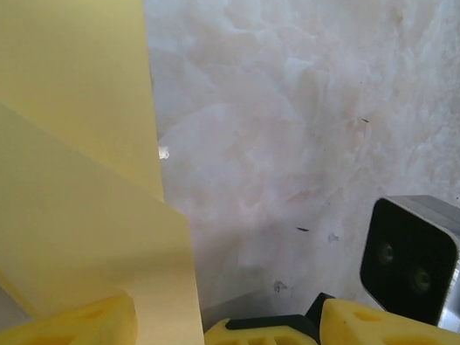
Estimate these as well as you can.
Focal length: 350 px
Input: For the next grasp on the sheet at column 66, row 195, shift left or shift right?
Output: left
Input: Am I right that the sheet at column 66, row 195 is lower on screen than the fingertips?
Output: no
